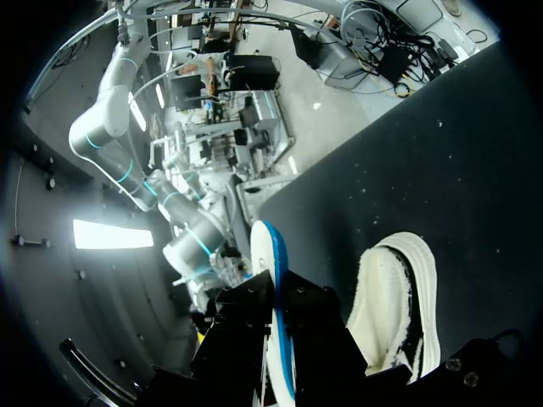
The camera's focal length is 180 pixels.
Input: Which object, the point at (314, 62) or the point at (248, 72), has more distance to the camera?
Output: The point at (248, 72)
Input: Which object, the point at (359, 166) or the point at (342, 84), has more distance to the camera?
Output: The point at (342, 84)
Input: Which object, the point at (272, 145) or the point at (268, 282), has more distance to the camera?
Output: The point at (272, 145)
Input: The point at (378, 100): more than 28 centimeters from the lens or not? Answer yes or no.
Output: Yes
